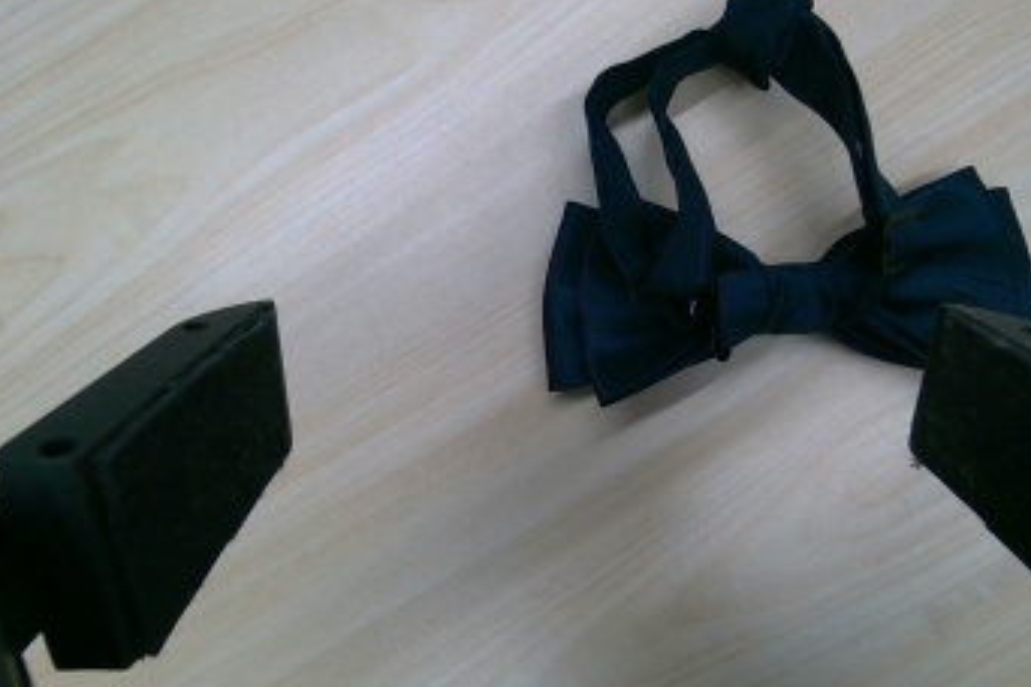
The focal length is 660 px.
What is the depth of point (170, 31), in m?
0.19
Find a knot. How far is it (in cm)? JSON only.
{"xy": [770, 4], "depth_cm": 15.0}
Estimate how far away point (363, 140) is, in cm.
17.8
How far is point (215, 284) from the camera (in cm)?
17.7
